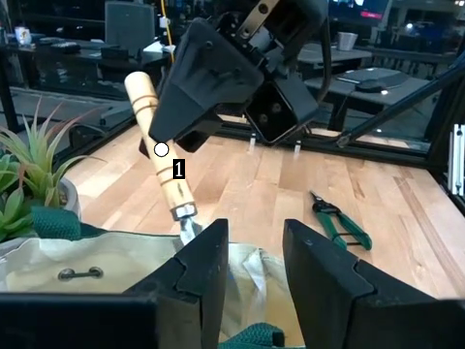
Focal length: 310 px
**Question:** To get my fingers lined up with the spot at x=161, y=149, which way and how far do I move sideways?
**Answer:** 49mm left

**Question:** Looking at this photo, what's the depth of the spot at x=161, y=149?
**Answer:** Approx. 188mm

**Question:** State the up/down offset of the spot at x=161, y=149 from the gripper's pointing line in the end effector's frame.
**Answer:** 7mm up

